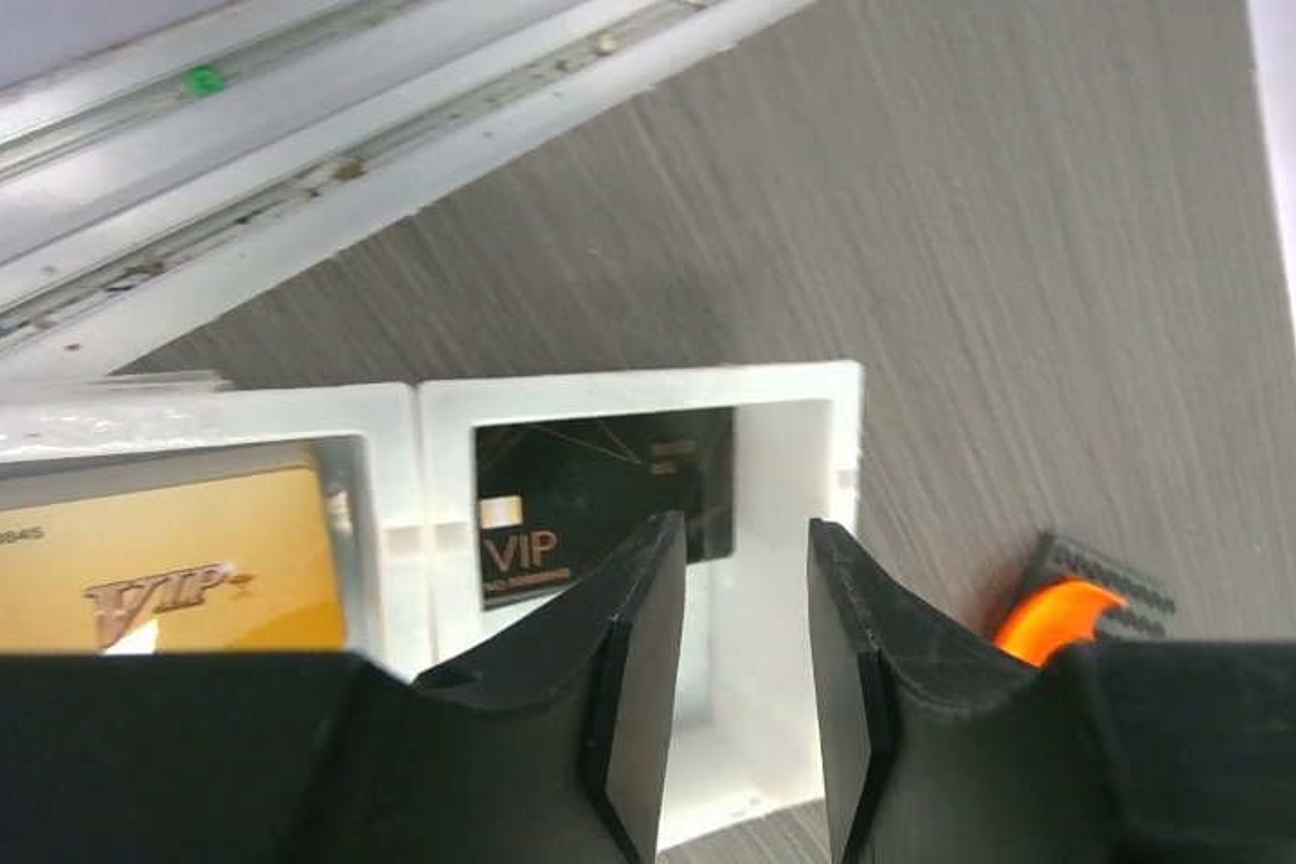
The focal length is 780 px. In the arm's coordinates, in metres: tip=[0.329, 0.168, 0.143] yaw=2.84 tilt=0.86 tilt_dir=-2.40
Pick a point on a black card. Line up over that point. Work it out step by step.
Black card: at (578, 477)
Where the gripper would land: (581, 450)
Offset right in the image: about -0.001 m
Offset up in the image: about -0.008 m
Image right, in the arm's axes = (cos(yaw), sin(yaw)) = (cos(2.84), sin(2.84)) = (-0.955, 0.297)
Image up, in the arm's axes = (-sin(yaw), cos(yaw)) = (-0.297, -0.955)
Move = offset right * image right + offset up * image up = -0.001 * (-0.955, 0.297) + (-0.008) * (-0.297, -0.955) = (0.003, 0.007) m
Target = tip + move = (0.329, 0.168) + (0.003, 0.007) = (0.332, 0.175) m
Distance to move = sqrt(0.003^2 + 0.007^2) = 0.008 m
Lined up before the move (within 0.02 m)? 0.008 < 0.02, so yes
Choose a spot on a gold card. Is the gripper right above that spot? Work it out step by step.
Gold card: at (186, 566)
Where the gripper would land: (581, 450)
Offset right in the image: about -0.099 m
Offset up in the image: about -0.020 m
Image right, in the arm's axes = (cos(yaw), sin(yaw)) = (cos(2.84), sin(2.84)) = (-0.955, 0.297)
Image up, in the arm's axes = (-sin(yaw), cos(yaw)) = (-0.297, -0.955)
Move = offset right * image right + offset up * image up = -0.099 * (-0.955, 0.297) + (-0.020) * (-0.297, -0.955) = (0.100, -0.010) m
Target = tip + move = (0.329, 0.168) + (0.100, -0.010) = (0.429, 0.158) m
Distance to move = sqrt(0.100^2 + (-0.010)^2) = 0.100 m
Lined up (within 0.02 m)? 0.100 >= 0.02, so no
